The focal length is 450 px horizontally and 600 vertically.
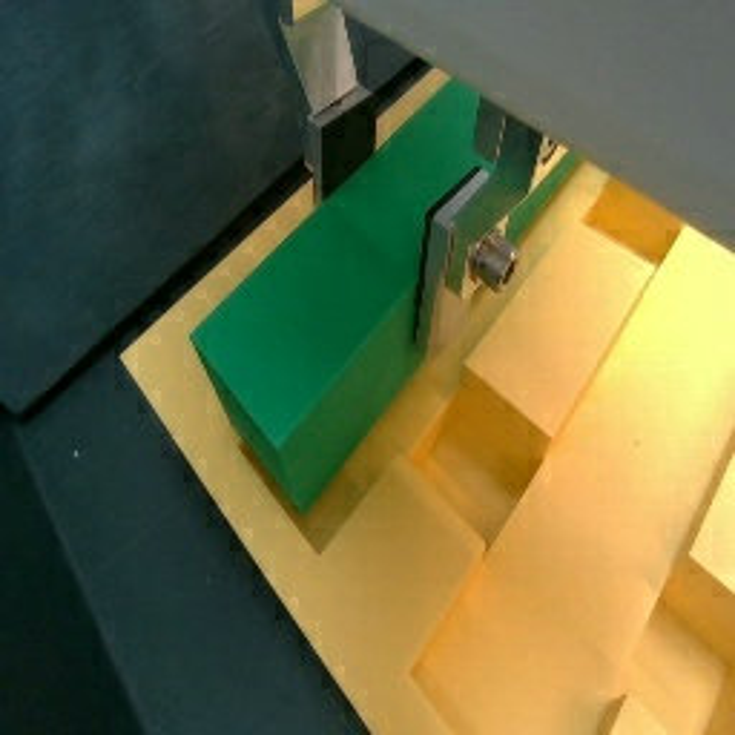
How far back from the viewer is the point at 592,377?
0.492ft

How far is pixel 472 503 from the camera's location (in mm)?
155

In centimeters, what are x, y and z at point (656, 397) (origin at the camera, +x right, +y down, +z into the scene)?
(9.9, 0.7, 14.8)

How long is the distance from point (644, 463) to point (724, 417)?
31mm

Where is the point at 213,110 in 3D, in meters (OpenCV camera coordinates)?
(-0.085, -0.115, 0.262)

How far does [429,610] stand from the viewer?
0.387 feet

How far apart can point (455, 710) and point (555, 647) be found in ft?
0.098

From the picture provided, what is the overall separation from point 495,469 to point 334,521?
0.196 feet

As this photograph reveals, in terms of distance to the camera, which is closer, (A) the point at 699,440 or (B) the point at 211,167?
(A) the point at 699,440

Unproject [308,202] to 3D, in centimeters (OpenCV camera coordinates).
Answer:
(-2.2, -5.5, 19.6)

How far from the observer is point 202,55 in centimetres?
25.9

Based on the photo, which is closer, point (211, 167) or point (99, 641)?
point (99, 641)

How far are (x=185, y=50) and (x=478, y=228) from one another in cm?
22.3

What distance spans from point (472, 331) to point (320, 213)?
68 millimetres

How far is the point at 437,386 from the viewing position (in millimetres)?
160

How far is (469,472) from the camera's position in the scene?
6.31 inches

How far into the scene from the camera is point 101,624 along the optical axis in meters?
0.178

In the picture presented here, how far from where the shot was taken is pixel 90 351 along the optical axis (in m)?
0.237

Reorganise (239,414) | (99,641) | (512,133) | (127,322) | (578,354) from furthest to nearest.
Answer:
(127,322), (99,641), (578,354), (239,414), (512,133)

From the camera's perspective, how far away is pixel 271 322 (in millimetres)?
121

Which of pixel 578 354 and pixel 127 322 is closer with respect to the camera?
pixel 578 354

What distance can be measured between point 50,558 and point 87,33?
0.647ft

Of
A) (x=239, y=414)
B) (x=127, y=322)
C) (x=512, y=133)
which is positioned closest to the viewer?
(x=512, y=133)
